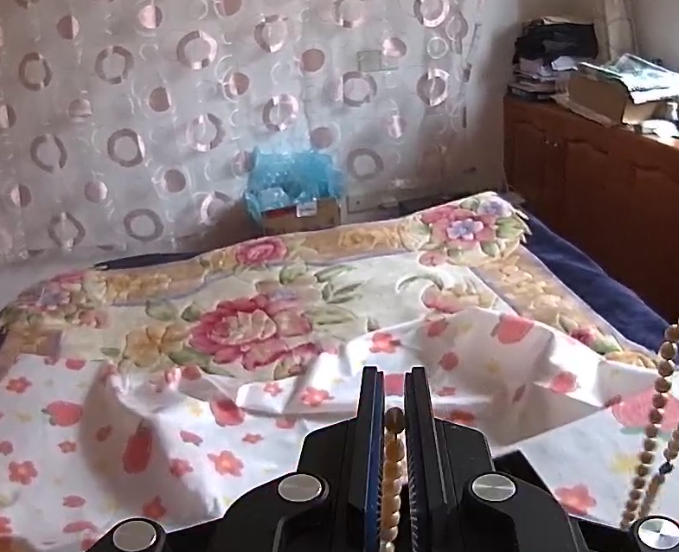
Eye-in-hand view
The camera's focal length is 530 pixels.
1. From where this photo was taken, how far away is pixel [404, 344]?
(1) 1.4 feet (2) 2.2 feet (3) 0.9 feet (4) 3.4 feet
(4)
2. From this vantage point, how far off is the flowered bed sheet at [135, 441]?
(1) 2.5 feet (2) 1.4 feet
(1)
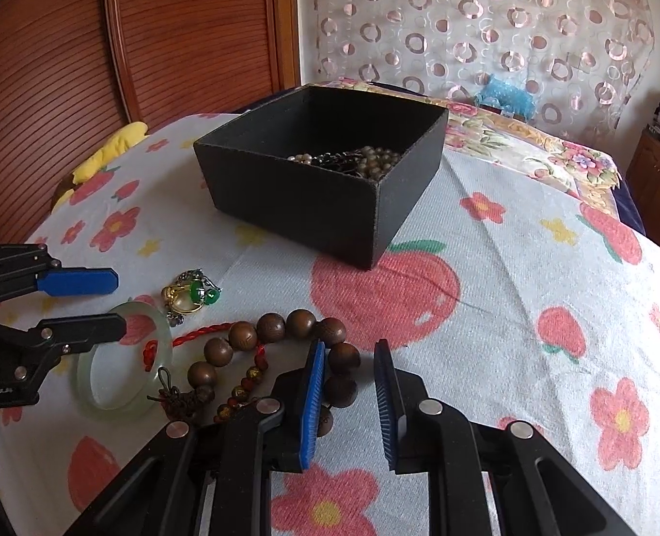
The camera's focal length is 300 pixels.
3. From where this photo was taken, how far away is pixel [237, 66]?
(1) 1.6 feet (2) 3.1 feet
(2)
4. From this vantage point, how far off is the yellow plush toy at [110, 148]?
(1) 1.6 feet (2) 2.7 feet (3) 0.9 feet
(1)
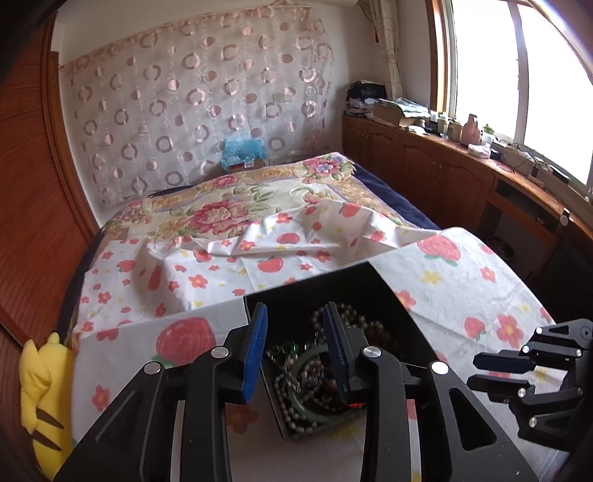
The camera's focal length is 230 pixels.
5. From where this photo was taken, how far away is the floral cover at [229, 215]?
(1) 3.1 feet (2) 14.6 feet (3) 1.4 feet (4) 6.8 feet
(1)
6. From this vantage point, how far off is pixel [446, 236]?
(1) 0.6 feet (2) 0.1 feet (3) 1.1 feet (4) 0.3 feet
(3)
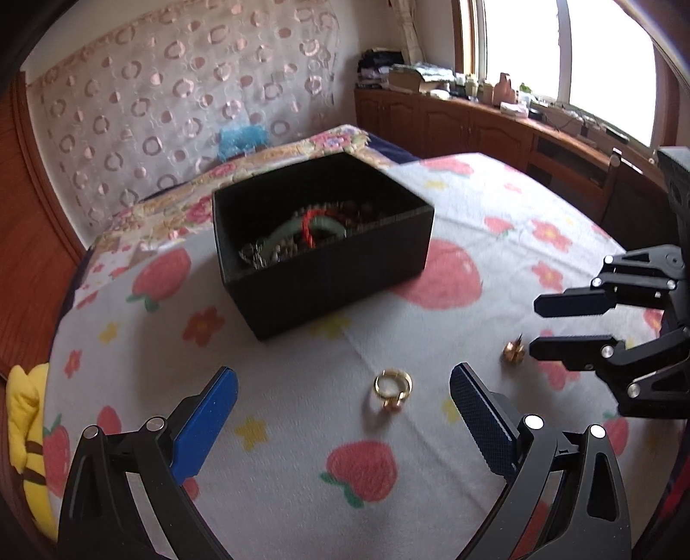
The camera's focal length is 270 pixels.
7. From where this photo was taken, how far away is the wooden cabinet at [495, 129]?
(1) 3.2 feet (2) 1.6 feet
(1)
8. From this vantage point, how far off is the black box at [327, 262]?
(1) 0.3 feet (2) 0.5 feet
(2)
